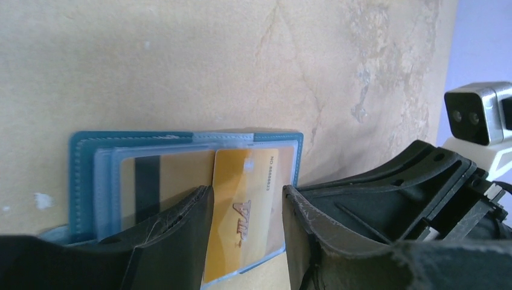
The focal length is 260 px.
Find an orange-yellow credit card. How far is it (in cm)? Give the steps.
Location: (246, 166)
Opposite edges: (239, 268), (250, 149)
Size in pixels = √((250 - 239)² + (268 - 149)²) = 120 px
True size ≈ 8.8 cm
Depth = focal length · true size / size in pixels = 260 · 8.8 / 120 = 19.1 cm
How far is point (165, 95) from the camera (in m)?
0.134
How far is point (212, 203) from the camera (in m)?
0.147
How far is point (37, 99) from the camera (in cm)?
10.0
